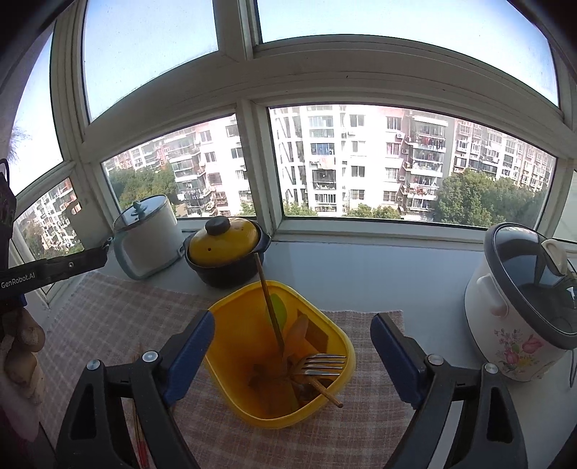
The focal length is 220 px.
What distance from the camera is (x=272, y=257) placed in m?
0.496

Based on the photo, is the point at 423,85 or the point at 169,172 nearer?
the point at 423,85

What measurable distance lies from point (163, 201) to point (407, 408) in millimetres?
630

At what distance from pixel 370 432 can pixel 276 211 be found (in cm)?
49.2

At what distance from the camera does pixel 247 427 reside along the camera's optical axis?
8.74 inches

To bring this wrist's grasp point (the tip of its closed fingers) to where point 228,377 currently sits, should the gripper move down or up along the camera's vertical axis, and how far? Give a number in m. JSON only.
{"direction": "down", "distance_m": 0.097}

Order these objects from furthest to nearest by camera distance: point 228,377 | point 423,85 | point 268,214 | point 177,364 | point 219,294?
point 268,214, point 219,294, point 423,85, point 228,377, point 177,364

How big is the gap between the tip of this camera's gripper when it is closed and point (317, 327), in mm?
98

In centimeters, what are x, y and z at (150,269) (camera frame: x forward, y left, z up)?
(47.3, 34.9, -4.5)

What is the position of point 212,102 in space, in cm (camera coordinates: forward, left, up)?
(35.7, 15.9, 30.1)

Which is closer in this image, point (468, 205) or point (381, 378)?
point (381, 378)

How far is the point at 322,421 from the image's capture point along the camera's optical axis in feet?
0.727

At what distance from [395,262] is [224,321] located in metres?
0.368

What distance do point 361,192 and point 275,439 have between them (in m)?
0.506

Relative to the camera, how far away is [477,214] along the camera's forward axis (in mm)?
431

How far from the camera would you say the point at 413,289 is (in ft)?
1.223

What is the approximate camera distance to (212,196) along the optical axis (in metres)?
0.583

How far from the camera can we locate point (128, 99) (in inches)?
14.16

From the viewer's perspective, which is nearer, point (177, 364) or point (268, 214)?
point (177, 364)

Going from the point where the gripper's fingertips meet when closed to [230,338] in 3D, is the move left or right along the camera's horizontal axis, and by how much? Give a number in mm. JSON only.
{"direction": "left", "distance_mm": 73}

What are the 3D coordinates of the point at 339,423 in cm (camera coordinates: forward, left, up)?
(21.6, -6.3, -21.9)

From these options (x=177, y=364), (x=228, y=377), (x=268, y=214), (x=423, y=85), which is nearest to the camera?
(x=177, y=364)

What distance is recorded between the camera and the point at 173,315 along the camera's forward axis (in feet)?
1.262

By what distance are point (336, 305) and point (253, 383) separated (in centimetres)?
19.1

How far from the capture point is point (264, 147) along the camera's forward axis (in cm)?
43.1

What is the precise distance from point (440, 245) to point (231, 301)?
0.493 m

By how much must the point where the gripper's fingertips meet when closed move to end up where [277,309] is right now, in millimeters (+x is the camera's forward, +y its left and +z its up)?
(113, 16, -28)
